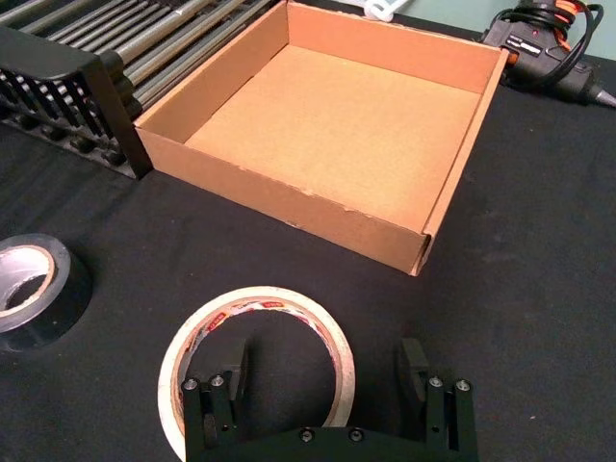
Input: Given the brown box at pixel [279, 192] and the glue gun at pixel [549, 38], return the one farther from the camera. Use a full sentence.
Output: Given the brown box at pixel [279, 192] and the glue gun at pixel [549, 38], the farther one from the lens is the glue gun.
Input: What distance separates pixel [591, 297] from the black box at pixel [58, 63]? Use a full sentence.
Output: The distance of pixel [591, 297] from the black box at pixel [58, 63] is about 0.315 m.
Input: How far away does pixel [280, 356] sit from the point where this was shot? Use a full sentence.
Output: The camera is separated from pixel [280, 356] by 0.192 m.
Input: Tell me how far into the scene the white tape at pixel [192, 337] sits, measured from the camera. Use a full sentence.
Output: Along the camera's viewing axis, the white tape at pixel [192, 337] is 0.193 m out.
Input: How far away from the viewer does the silver tape at pixel [44, 308] sit? Use a full sentence.
Output: The silver tape at pixel [44, 308] has a depth from the camera of 0.186 m.
Input: How much distance lies between the glue gun at pixel [549, 38] and the white tape at pixel [192, 337], point to point? Use a full sentence.
Output: The distance of the glue gun at pixel [549, 38] from the white tape at pixel [192, 337] is about 0.336 m.
